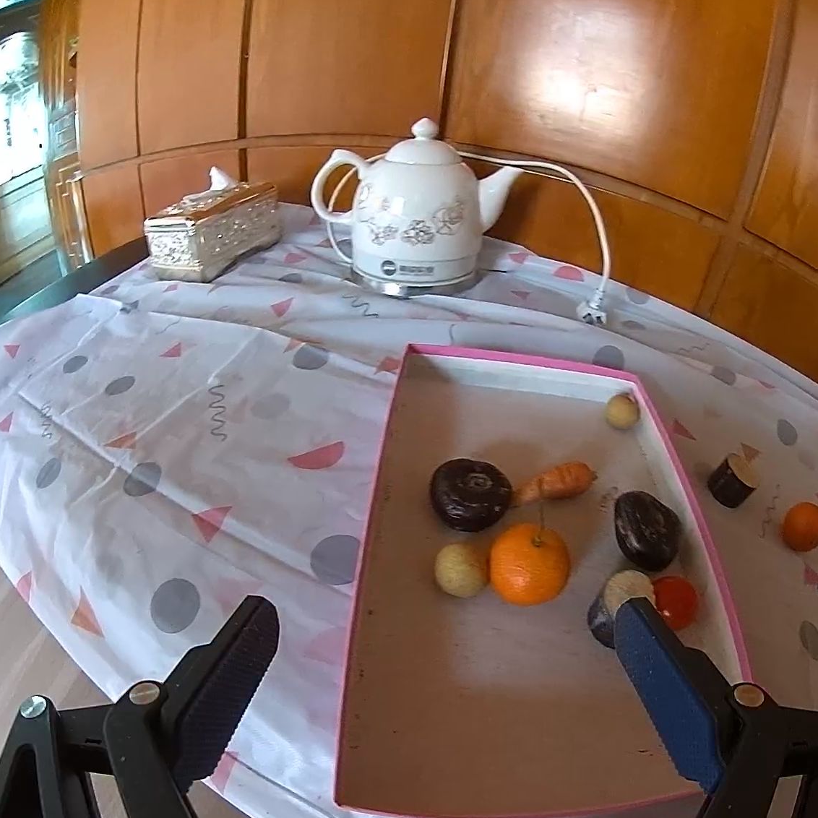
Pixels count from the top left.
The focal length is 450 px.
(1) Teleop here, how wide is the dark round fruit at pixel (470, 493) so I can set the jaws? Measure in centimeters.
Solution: 4.3 centimeters
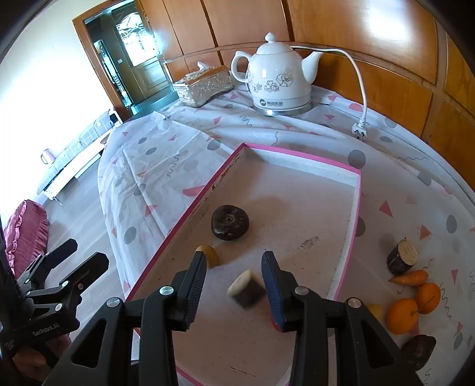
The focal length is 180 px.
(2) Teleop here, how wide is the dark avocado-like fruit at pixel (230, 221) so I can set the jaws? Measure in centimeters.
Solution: 4.4 centimeters
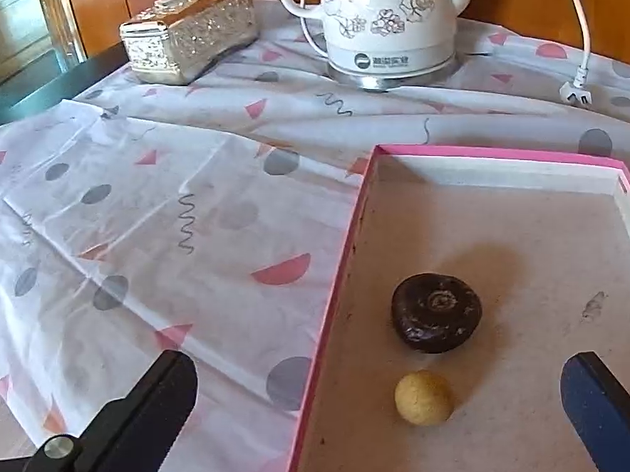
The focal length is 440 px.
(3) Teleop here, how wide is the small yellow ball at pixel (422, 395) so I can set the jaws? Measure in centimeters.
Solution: 2.5 centimeters
